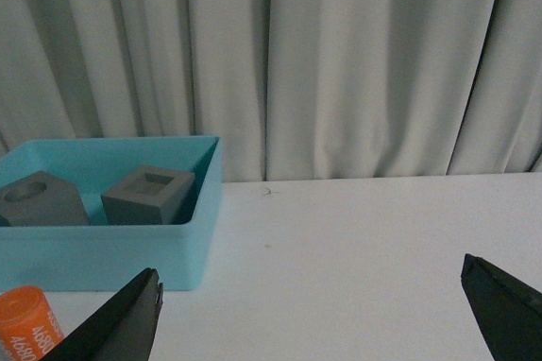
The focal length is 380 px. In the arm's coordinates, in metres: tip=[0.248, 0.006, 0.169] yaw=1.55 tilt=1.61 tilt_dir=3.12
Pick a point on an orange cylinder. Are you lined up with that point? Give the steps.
Orange cylinder: at (20, 317)
Going straight down, the gripper lands: below the image
Offset right in the image ≈ -0.226 m
Offset up in the image ≈ 0.153 m
Image right, in the arm's axes = (cos(yaw), sin(yaw)) = (cos(1.55), sin(1.55)) = (0.021, 1.000)
Image up, in the arm's axes = (-sin(yaw), cos(yaw)) = (-1.000, 0.021)
Move = offset right * image right + offset up * image up = -0.226 * (0.021, 1.000) + 0.153 * (-1.000, 0.021) = (-0.158, -0.223) m
New position = tip + move = (0.248, 0.006) + (-0.158, -0.223) = (0.090, -0.217) m
Length of the move = sqrt((-0.158)^2 + (-0.223)^2) = 0.273 m
Lined up (within 0.02 m)? 0.273 >= 0.02, so no
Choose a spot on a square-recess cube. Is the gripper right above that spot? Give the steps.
Square-recess cube: at (152, 196)
Going straight down, the gripper lands: below the image
Offset right in the image ≈ -0.158 m
Offset up in the image ≈ 0.339 m
Image right, in the arm's axes = (cos(yaw), sin(yaw)) = (cos(1.55), sin(1.55)) = (0.021, 1.000)
Image up, in the arm's axes = (-sin(yaw), cos(yaw)) = (-1.000, 0.021)
Move = offset right * image right + offset up * image up = -0.158 * (0.021, 1.000) + 0.339 * (-1.000, 0.021) = (-0.342, -0.151) m
New position = tip + move = (0.248, 0.006) + (-0.342, -0.151) = (-0.094, -0.145) m
Length of the move = sqrt((-0.342)^2 + (-0.151)^2) = 0.374 m
Lined up (within 0.02 m)? 0.374 >= 0.02, so no
